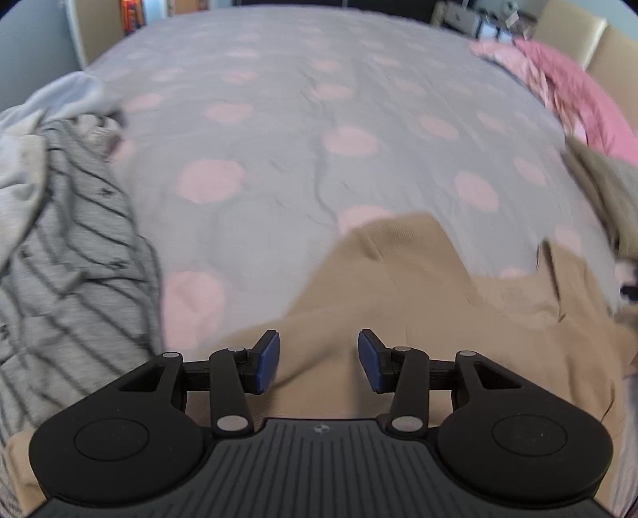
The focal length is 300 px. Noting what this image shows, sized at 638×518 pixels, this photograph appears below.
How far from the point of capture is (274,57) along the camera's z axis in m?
0.505

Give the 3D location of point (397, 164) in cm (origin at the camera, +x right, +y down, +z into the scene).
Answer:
(9.4, -12.7, 34.7)

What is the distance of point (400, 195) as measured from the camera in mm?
318

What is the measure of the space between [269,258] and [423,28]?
1.243 m

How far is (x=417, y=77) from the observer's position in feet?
1.753

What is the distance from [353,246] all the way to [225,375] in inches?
7.46

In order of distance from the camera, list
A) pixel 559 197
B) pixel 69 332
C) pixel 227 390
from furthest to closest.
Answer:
pixel 559 197
pixel 69 332
pixel 227 390

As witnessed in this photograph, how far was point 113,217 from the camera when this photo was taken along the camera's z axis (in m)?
0.210

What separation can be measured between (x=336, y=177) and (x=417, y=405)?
285 millimetres

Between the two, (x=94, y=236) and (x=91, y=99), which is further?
(x=91, y=99)

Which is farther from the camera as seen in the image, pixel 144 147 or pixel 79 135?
pixel 144 147

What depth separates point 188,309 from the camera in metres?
0.220

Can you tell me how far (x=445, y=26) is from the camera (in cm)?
130.9

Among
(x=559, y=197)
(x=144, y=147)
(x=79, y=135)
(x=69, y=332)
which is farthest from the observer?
(x=559, y=197)

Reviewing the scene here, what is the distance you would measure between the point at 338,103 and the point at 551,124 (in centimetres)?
65.3

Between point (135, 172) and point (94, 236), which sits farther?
point (135, 172)

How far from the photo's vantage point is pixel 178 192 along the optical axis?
28.2 centimetres

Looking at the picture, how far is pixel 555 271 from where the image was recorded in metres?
0.279

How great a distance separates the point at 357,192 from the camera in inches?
12.19

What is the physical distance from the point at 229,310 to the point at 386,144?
29.0cm

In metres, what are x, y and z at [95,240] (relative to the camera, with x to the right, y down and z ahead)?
(-0.183, -0.022, 0.192)

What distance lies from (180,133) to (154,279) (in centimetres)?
23.1

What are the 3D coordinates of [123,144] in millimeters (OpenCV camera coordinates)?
(-273, -170, 321)
